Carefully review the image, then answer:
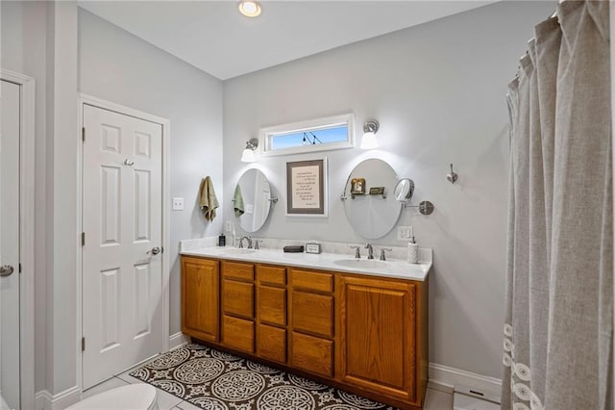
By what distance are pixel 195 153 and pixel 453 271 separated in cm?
269

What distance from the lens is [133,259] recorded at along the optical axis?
2.51 meters

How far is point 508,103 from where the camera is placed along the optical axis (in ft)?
5.44

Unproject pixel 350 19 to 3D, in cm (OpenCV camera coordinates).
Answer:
(35, -150, 234)

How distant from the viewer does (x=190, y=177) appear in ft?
9.94

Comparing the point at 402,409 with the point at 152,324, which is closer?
the point at 402,409

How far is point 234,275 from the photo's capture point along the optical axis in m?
2.56

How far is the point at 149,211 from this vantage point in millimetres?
2635

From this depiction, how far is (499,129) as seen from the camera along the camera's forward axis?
210 cm

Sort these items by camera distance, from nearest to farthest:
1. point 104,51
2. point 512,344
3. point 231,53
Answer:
point 512,344, point 104,51, point 231,53

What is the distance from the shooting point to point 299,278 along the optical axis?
2.26 meters

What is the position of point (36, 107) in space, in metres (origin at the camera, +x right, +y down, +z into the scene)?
(-1.79, -0.64, 1.91)

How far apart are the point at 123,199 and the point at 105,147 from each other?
1.43ft

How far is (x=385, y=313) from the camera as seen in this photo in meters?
1.93

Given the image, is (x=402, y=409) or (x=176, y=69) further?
(x=176, y=69)

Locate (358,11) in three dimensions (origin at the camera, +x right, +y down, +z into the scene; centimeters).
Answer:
(40, -150, 224)

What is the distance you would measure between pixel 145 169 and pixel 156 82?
846 millimetres

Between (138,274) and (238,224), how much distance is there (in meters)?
1.09

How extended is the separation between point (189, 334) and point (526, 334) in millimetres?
2755

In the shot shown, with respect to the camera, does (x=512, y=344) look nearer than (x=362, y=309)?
Yes

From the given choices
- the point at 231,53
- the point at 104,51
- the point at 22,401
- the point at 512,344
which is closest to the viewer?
the point at 512,344

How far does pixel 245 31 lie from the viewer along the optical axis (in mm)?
2484

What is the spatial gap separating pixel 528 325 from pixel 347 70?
2380 millimetres
